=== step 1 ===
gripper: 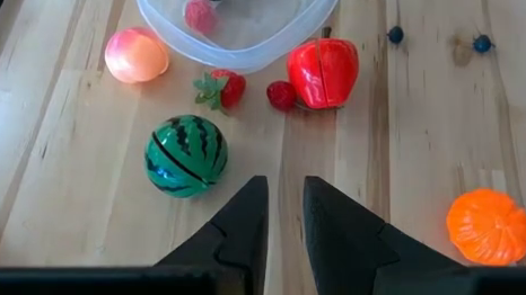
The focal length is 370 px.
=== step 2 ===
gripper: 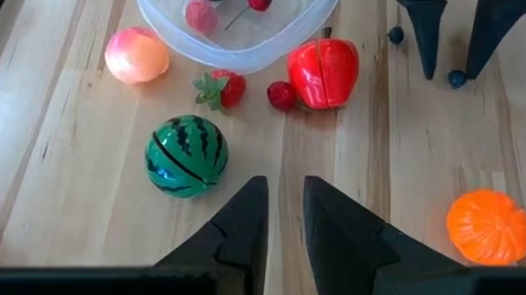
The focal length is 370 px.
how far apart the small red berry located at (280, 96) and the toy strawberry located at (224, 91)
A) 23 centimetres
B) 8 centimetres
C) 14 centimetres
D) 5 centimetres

D

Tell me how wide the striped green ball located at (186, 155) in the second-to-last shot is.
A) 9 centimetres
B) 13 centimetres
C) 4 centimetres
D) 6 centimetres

D

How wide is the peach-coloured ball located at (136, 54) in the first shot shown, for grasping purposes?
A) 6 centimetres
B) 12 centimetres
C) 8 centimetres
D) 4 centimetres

A

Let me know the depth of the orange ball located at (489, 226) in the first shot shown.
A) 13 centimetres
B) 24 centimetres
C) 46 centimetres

B

